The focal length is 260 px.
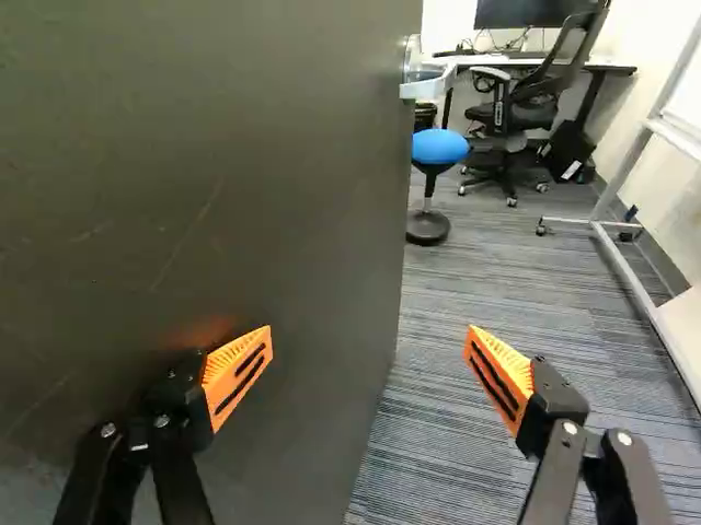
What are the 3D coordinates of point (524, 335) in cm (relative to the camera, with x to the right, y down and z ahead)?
(74.7, 27.7, 117.6)

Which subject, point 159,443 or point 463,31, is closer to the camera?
point 159,443

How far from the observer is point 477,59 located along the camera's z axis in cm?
190.3

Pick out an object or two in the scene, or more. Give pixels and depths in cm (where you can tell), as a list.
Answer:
- office chair (526, 103): 159.2 cm
- silver handle (427, 82)

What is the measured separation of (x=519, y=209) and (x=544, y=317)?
971 mm

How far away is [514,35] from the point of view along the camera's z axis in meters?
1.972

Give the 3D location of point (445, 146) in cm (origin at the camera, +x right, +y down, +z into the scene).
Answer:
(41.5, -62.7, 126.3)

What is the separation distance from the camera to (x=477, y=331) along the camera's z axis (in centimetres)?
16.5

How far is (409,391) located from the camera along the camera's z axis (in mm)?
1043

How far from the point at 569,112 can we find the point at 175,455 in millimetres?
3231

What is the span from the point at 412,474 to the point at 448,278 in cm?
93.0

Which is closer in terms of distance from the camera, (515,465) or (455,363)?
(515,465)

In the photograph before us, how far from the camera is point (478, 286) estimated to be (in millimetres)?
1395

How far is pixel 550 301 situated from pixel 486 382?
4.747 ft

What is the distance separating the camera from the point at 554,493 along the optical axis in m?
0.079

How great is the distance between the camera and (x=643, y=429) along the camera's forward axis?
2.896 ft

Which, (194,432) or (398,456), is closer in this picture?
(194,432)

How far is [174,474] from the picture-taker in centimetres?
8.6
